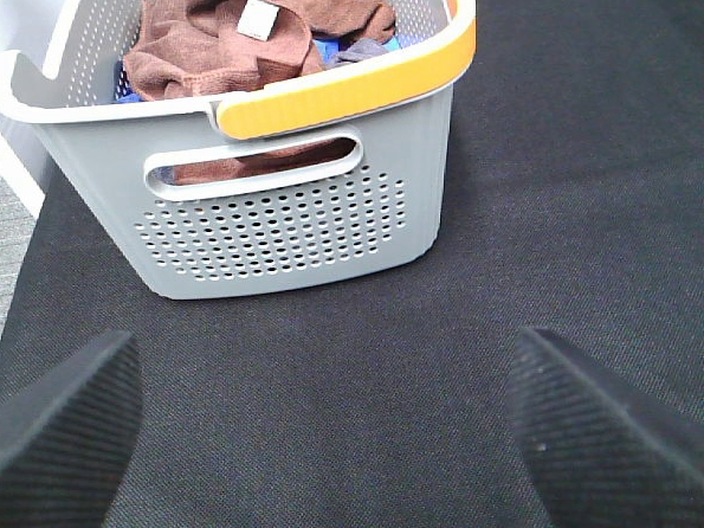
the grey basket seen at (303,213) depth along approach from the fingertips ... 23.8 cm
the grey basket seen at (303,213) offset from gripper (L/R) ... left by 0.9 cm
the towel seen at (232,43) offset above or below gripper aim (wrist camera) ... up by 3.6 cm
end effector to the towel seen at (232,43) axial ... 39.9 cm
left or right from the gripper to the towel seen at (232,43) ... left
